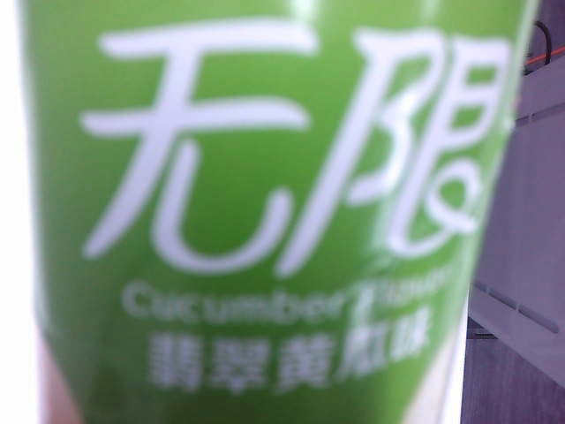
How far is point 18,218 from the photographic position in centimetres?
21.9

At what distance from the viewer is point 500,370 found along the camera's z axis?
108.8 centimetres

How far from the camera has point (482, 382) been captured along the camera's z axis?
1.08m

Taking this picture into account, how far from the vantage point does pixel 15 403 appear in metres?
0.22

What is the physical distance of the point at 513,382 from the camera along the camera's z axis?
109.6 centimetres

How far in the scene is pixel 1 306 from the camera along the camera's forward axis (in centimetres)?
22.0

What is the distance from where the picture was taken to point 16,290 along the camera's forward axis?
22.1 centimetres

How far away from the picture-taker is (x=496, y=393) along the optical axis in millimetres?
1092
